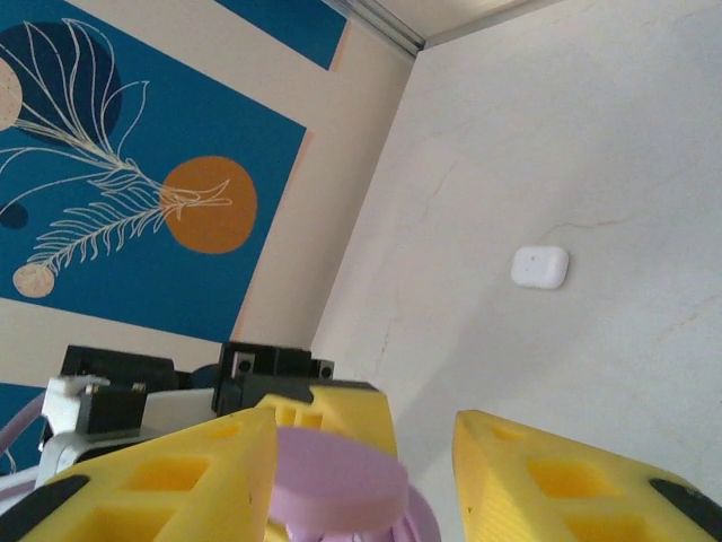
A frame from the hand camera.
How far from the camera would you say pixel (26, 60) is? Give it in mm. 578 mm
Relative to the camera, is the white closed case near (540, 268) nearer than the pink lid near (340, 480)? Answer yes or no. No
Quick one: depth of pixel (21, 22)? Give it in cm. 56.7 cm
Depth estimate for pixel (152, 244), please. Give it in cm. 70.0 cm
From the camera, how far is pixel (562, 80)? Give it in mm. 522 mm
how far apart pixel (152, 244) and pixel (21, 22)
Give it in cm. 32.8 cm
